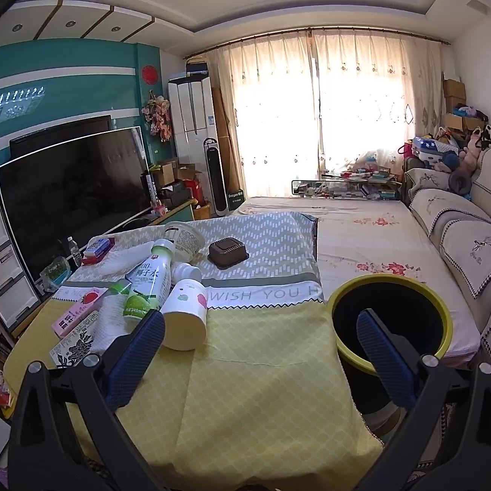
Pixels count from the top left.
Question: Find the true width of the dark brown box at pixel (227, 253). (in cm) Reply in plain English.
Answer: Around 7.5 centimetres across.

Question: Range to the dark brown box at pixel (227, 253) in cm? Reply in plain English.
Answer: About 42.8 centimetres.

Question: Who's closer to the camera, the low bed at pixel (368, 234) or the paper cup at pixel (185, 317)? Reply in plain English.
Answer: Looks like the paper cup.

